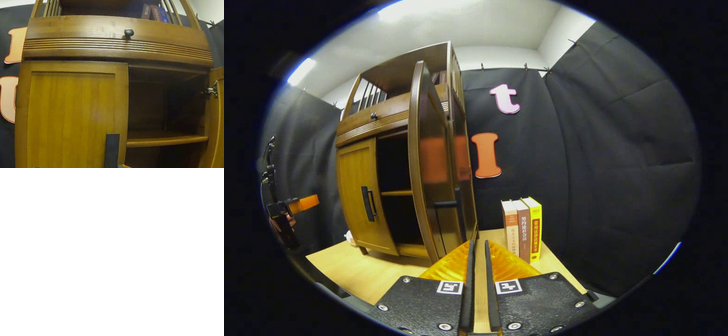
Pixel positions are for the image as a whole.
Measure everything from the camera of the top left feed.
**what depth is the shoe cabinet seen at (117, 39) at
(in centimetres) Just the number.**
42.3

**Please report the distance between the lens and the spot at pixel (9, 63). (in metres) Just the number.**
0.833

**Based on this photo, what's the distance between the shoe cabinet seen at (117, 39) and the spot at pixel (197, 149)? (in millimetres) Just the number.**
469

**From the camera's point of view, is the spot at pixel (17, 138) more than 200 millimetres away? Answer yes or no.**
Yes.

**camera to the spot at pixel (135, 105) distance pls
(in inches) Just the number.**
29.0

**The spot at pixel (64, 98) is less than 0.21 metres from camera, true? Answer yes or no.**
No.

